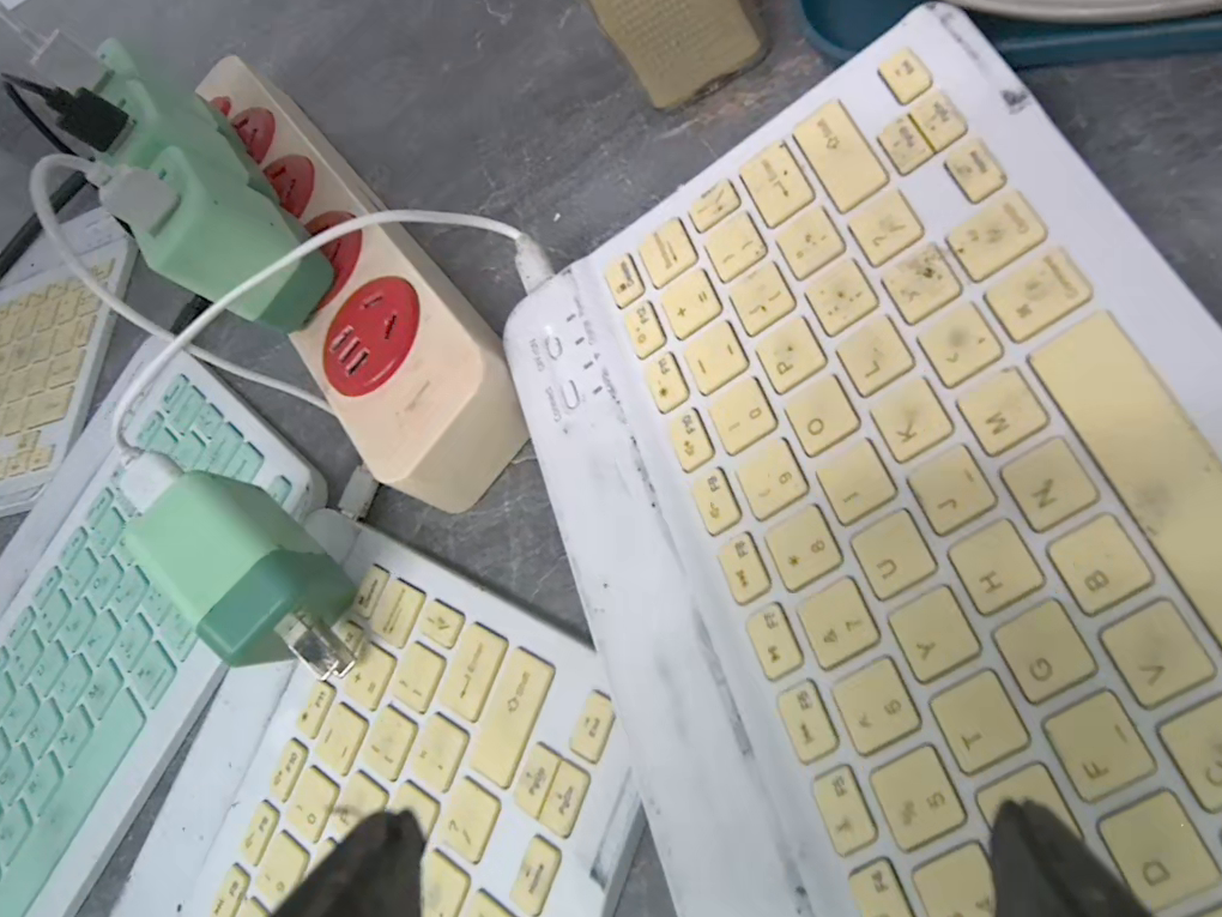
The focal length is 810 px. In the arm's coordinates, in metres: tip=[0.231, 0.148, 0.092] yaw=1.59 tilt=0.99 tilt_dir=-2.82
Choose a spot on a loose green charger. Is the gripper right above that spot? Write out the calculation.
Loose green charger: pixel (241, 583)
Going straight down, the gripper lands at: (878, 838)
Gap right in the image ≈ -0.147 m
Gap up in the image ≈ 0.052 m
Image right, in the arm's axes = (cos(yaw), sin(yaw)) = (cos(1.59), sin(1.59)) = (-0.019, 1.000)
Image up, in the arm's axes = (-sin(yaw), cos(yaw)) = (-1.000, -0.019)
Move = gap right × image right + gap up × image up = -0.147 × (-0.019, 1.000) + 0.052 × (-1.000, -0.019) = (-0.049, -0.148) m
Target = tip + move = (0.231, 0.148) + (-0.049, -0.148) = (0.182, 0.000) m
Distance to move = √((-0.049)² + (-0.148)²) = 0.156 m
Lined up (within 0.02 m)? 0.156 ≥ 0.02, so no
